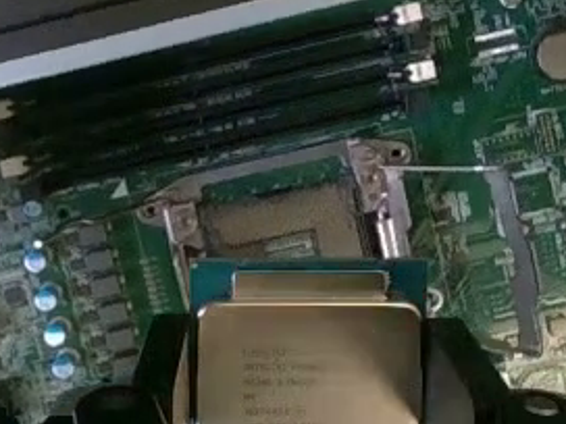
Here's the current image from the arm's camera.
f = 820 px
[request] How much distance separates the camera from the spot at column 219, row 171 (cm)? Just the number.
[reply] 30.1
[request] Tell me how far into the scene the spot at column 306, row 302 sits, measured from the camera. I need it in cm. Just the number.
[reply] 14.2
[request] Less than 70 centimeters from the camera: is that where the spot at column 78, row 302 is?
[reply] Yep.
[request] The spot at column 69, row 67 and the spot at column 352, row 375: distance (cm)? Just the number.
[reply] 7.4
